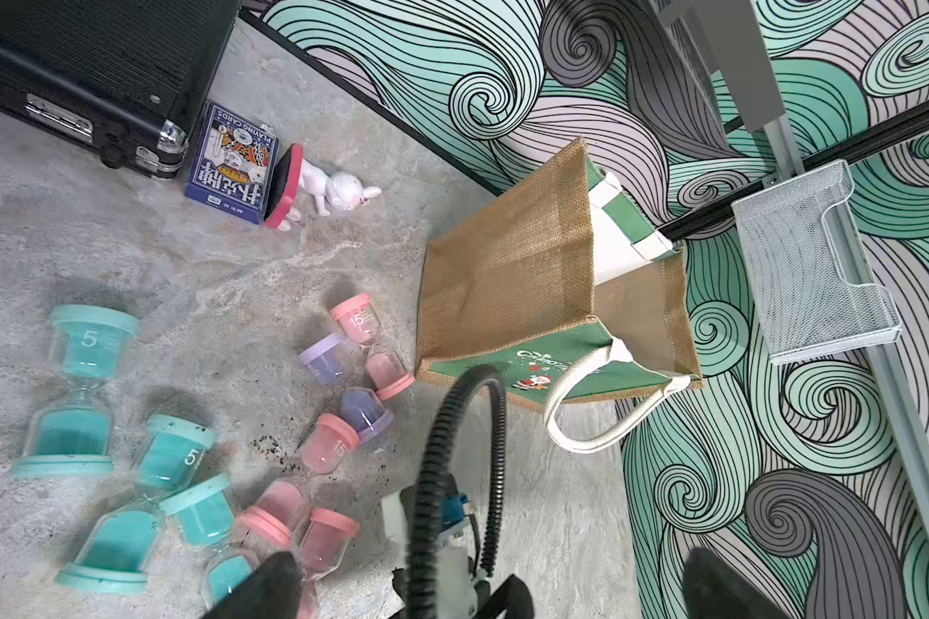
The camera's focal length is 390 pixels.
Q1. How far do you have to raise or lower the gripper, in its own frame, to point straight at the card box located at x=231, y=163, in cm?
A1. 6.7 cm up

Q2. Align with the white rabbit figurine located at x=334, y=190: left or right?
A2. left

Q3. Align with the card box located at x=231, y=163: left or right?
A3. left

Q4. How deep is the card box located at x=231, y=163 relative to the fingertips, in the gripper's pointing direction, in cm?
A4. 32.2 cm

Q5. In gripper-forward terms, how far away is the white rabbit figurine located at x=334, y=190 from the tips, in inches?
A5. 14.4 in

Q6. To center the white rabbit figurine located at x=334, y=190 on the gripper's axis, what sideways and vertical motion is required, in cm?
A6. 16.2 cm left, 4.0 cm up

